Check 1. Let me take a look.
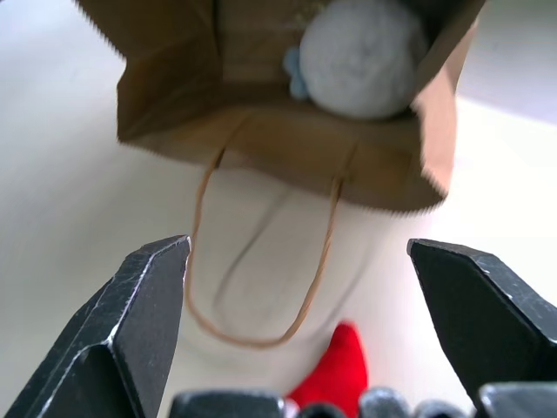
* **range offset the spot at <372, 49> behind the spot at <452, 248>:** 132 millimeters
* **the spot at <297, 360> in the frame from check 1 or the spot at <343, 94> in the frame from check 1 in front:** the spot at <297, 360> in the frame from check 1
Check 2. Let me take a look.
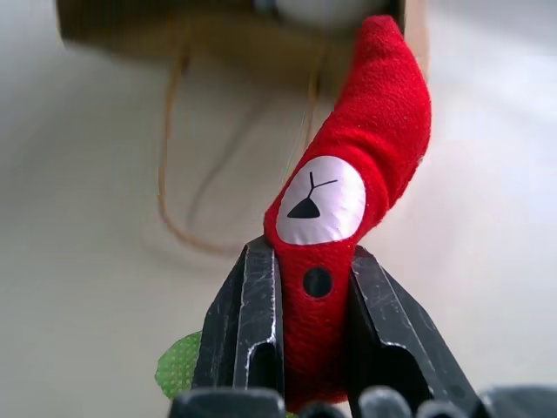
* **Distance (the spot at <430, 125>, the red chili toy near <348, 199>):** 40 millimeters
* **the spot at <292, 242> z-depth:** 72 millimeters
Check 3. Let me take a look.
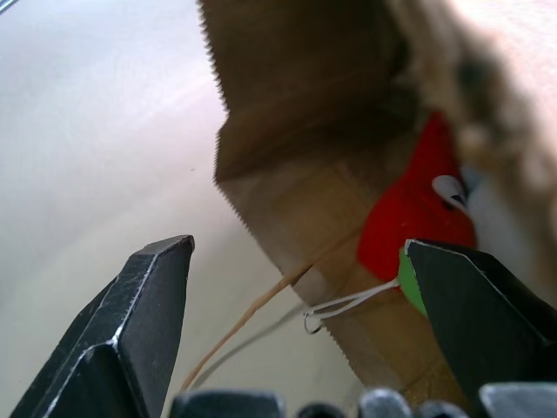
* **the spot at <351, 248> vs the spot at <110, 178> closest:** the spot at <351, 248>
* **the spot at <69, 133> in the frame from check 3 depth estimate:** 292 millimeters
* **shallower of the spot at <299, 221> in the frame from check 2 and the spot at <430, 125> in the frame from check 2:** the spot at <299, 221> in the frame from check 2
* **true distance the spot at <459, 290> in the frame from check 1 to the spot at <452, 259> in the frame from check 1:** 8 millimeters
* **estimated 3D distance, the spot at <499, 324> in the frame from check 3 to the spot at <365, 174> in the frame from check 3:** 166 millimeters
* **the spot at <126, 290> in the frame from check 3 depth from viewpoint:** 66 millimeters
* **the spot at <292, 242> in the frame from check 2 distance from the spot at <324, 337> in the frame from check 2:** 20 millimeters
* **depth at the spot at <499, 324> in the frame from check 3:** 67 millimeters
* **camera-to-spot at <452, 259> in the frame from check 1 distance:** 82 millimeters
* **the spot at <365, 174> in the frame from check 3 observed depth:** 225 millimeters
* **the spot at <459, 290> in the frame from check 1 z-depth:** 78 millimeters
